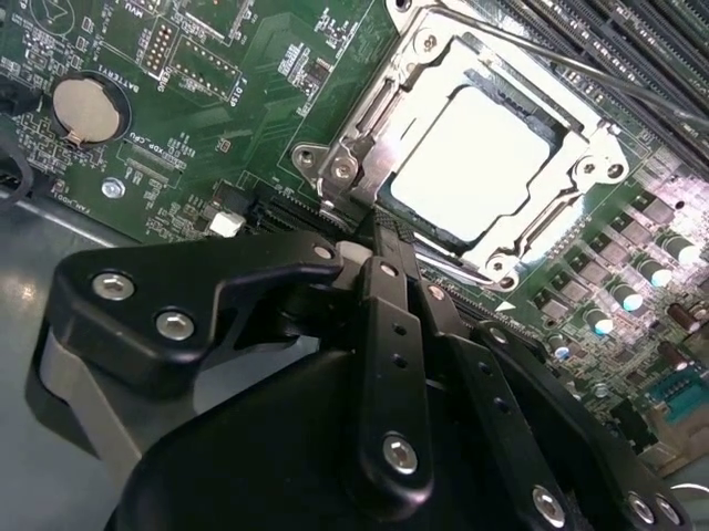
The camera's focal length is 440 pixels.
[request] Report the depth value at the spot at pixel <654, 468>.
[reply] 20 cm
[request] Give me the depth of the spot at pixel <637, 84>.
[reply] 14 cm
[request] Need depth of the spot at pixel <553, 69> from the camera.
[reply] 14 cm
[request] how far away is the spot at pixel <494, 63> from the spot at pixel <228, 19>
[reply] 8 cm
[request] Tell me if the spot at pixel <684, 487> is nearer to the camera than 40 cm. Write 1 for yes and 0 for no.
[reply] 1
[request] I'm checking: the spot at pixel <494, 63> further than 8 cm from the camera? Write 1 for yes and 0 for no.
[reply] 1
